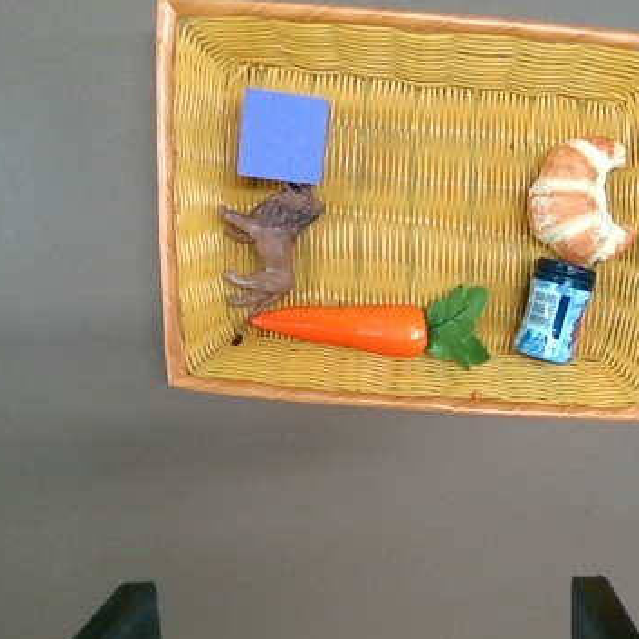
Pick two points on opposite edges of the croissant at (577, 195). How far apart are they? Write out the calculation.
Real span ~ 9.4 cm
Edge pixels: (571, 142), (587, 264)
Span in the image = sqrt((587 - 571)**2 + (264 - 142)**2) = 123 px
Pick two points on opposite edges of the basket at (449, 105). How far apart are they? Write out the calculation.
Real span ~ 28.3 cm
Edge pixels: (405, 407), (435, 16)
Span in the image = sqrt((435 - 405)**2 + (407 - 16)**2) = 392 px
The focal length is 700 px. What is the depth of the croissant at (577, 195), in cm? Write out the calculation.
Depth = focal length * real span / span in the image = 700 * 9.4 / 123 = 53.5 cm
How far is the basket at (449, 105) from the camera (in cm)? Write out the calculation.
Depth = focal length * real span / span in the image = 700 * 28.3 / 392 = 50.5 cm
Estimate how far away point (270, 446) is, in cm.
60.2
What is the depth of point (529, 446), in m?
0.608
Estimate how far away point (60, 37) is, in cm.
54.8
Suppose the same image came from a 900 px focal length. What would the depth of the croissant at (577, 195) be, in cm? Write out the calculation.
Depth = focal length * real span / span in the image = 900 * 9.4 / 123 = 68.8 cm
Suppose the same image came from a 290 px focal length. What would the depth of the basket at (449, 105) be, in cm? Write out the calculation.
Depth = focal length * real span / span in the image = 290 * 28.3 / 392 = 20.9 cm
